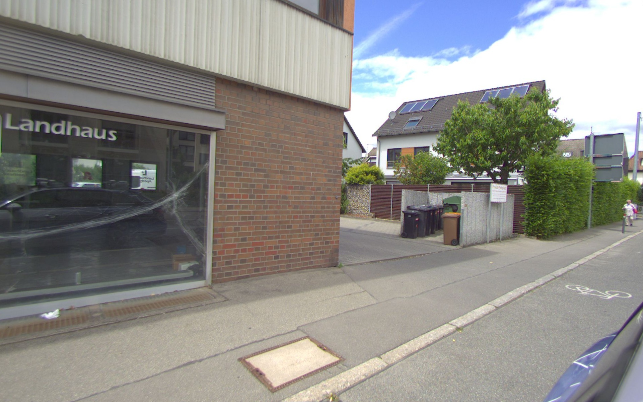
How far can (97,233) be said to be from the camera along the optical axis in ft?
30.1

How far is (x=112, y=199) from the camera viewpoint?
43.9 feet

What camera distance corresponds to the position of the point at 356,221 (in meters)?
16.4

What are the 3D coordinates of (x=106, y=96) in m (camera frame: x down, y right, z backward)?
(-1.10, -2.38, -3.77)

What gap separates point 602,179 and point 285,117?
19.5 m

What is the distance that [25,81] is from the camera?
333cm

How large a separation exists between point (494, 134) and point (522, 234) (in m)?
4.01

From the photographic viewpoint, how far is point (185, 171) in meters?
4.65

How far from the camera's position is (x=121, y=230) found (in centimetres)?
998

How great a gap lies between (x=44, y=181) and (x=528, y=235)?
1780 centimetres

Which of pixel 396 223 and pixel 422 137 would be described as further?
pixel 422 137

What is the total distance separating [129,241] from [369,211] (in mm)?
13080

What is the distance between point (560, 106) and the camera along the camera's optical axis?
13.4m

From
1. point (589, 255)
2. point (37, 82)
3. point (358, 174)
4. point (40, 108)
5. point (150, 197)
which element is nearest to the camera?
point (37, 82)

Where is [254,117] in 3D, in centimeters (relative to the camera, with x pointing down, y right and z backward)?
(-122, -100, -531)

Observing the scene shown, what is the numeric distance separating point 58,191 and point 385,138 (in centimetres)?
2460

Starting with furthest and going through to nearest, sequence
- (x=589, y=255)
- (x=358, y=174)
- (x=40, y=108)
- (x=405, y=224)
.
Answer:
(x=358, y=174), (x=405, y=224), (x=589, y=255), (x=40, y=108)

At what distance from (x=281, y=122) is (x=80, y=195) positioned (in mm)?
11032

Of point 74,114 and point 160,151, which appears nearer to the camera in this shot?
point 74,114

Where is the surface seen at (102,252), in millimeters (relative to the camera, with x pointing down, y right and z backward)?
(1058, -4273, -6630)

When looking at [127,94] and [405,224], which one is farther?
[405,224]

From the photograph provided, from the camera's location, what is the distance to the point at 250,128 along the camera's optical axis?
17.2ft

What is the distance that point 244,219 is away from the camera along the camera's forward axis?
17.3ft
